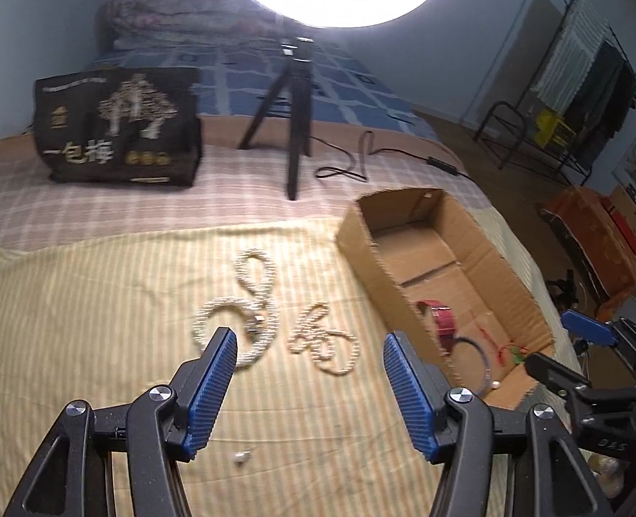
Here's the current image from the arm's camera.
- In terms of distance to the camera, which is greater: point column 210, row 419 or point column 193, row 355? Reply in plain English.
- For point column 210, row 419 versus point column 193, row 355, the deeper object is point column 193, row 355.
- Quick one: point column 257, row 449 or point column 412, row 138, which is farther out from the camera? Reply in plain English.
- Of point column 412, row 138 and point column 257, row 449, the more distant from the viewpoint is point column 412, row 138.
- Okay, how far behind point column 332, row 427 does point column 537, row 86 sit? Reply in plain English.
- How much farther point column 537, row 86 is than point column 332, row 427 from the camera: 1047 millimeters.
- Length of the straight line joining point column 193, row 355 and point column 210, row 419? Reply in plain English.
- The real-world distance between point column 193, row 355 and point column 210, row 419 is approximately 170 millimeters.
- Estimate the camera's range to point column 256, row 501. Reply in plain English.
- The distance from the camera to point column 256, row 501 is 170 millimeters.
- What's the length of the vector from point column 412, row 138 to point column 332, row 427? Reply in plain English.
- The straight-line distance between point column 412, row 138 and point column 332, row 427 is 603 millimeters.
